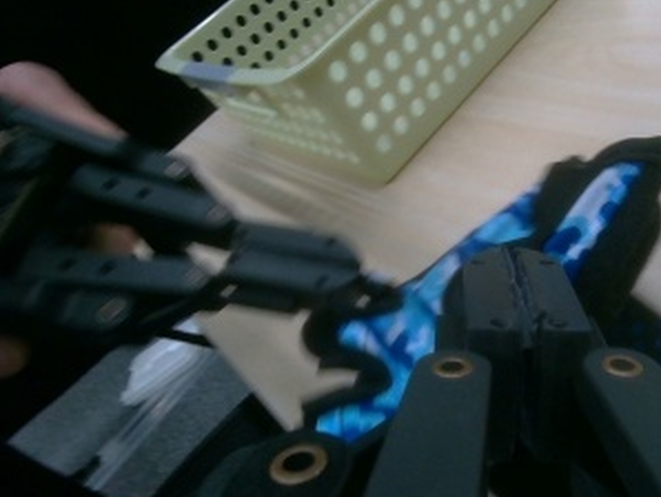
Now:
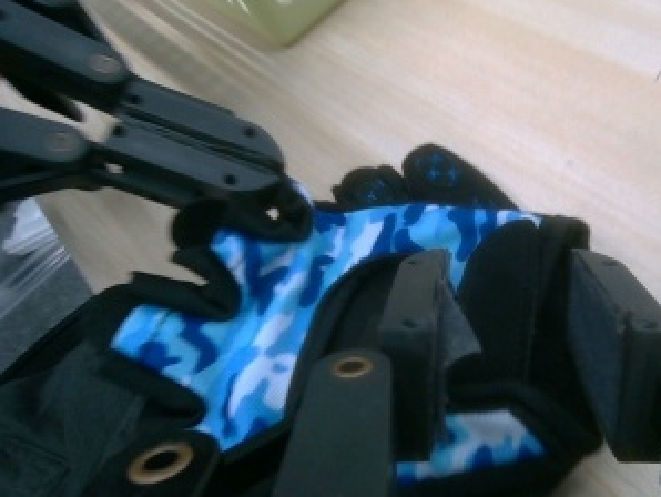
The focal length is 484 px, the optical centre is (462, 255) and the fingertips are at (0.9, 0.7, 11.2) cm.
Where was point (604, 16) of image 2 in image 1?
[644, 115]
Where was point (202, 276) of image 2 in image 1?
[351, 368]
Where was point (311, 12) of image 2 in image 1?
[405, 154]
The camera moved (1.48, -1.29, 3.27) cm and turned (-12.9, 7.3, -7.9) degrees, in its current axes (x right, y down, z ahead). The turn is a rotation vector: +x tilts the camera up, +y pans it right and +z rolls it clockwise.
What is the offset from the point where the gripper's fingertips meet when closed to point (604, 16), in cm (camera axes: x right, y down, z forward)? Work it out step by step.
Match in image 1: (644, 115)
Lens distortion: small
Without the rotation = (644, 115) rotated by (12.9, -7.3, 7.9) degrees = (615, 21)
Parallax in x = 615 − 604 = 11 px
Pixels from centre = 615 − 462 = 153 px
Depth = (focal length × move right − pixels from centre × move ahead) ÷ parallax = (484 × 1.48 − 153 × 3.27) ÷ 11 = (716.32 − 500.31) ÷ 11 = 216.01 ÷ 11 = 19.6 cm
Right of the camera = (x − centre x) × depth ÷ focal length = (604 − 462) × 19.6 ÷ 484 = 5.8 cm
Down from the camera = (y − centre y) × depth ÷ focal length = (16 − 255) × 19.6 ÷ 484 = -9.7 cm
From the fingertips = (right, down, depth) − fingertips = (5.8, -9.7, 19.6) − (0.9, 0.7, 11.2) = (4.9, -10.4, 8.4) cm
Would the fingertips close on that exact spot? no
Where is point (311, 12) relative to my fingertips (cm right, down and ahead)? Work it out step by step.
Match in image 1: (405, 154)
Lens distortion: small
Without the rotation = (405, 154) rotated by (12.9, -7.3, 7.9) degrees = (358, 16)
Parallax in x = 358 − 311 = 47 px
Pixels from centre = 358 − 462 = -104 px
Depth = (focal length × move right − pixels from centre × move ahead) ÷ parallax = (484 × 1.48 − (-104) × 3.27) ÷ 47 = (716.32 − (-340.08)) ÷ 47 = 1056.4 ÷ 47 = 22.5 cm
Right of the camera = (x − centre x) × depth ÷ focal length = (311 − 462) × 22.5 ÷ 484 = -7.0 cm
Down from the camera = (y − centre y) × depth ÷ focal length = (12 − 255) × 22.5 ÷ 484 = -11.3 cm
From the fingertips = (right, down, depth) − fingertips = (-7.0, -11.3, 22.5) − (0.9, 0.7, 11.2) = (-7.9, -12.0, 11.3) cm
Would the fingertips close on that exact spot? no
